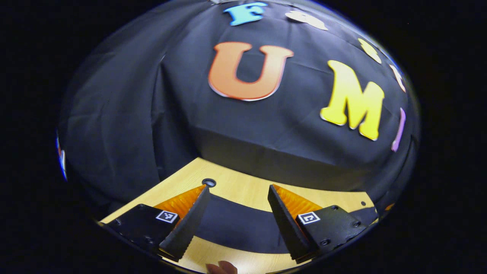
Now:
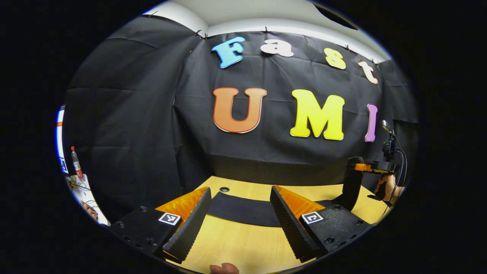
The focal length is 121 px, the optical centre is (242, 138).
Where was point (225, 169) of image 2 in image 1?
[216, 150]
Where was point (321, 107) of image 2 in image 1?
[362, 91]
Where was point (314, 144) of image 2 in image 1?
[347, 137]
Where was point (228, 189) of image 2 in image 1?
[212, 184]
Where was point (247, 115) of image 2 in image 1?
[261, 76]
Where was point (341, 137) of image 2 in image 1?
[375, 137]
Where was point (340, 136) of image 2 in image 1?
[375, 135]
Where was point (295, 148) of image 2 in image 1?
[323, 138]
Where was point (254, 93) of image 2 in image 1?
[274, 51]
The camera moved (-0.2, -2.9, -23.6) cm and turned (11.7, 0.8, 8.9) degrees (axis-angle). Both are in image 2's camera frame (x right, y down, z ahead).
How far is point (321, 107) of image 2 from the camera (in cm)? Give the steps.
Match in image 1: (362, 91)
Lens distortion: too large to triangulate
Estimated depth ≈ 55.0 cm
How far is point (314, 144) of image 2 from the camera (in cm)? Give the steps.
Match in image 1: (347, 137)
Lens distortion: too large to triangulate
Estimated depth ≈ 57.5 cm
